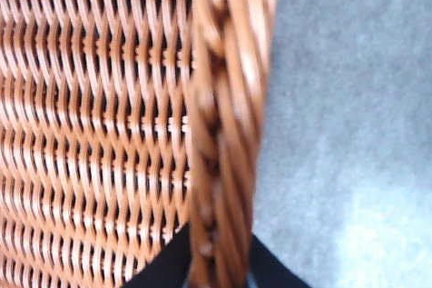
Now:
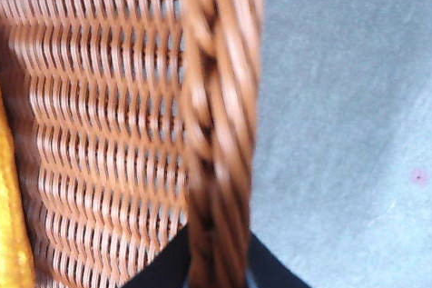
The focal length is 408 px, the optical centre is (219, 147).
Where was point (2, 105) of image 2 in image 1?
out of view
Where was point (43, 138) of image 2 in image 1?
out of view
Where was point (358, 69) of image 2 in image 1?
hidden
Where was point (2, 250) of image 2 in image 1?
out of view
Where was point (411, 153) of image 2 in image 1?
out of view
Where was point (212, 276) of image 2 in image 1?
on the gripper
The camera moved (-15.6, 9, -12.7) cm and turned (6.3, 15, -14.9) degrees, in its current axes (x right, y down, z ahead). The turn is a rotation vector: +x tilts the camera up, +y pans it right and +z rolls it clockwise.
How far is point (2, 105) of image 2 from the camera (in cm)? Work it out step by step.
In image 1: out of view, so can't triangulate
Depth ≈ 20.4 cm
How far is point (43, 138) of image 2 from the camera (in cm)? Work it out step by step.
In image 1: out of view, so can't triangulate
Depth ≈ 19.7 cm
